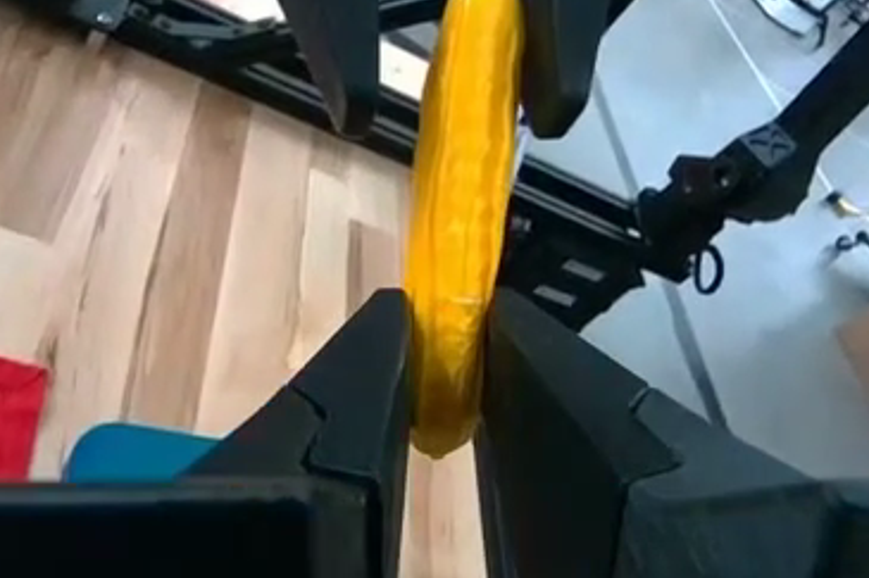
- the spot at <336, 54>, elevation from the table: 12.7 in
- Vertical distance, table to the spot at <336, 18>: 12.8 in
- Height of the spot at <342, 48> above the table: 12.7 in
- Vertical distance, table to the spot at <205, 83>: 0.0 in
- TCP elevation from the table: 11.8 in
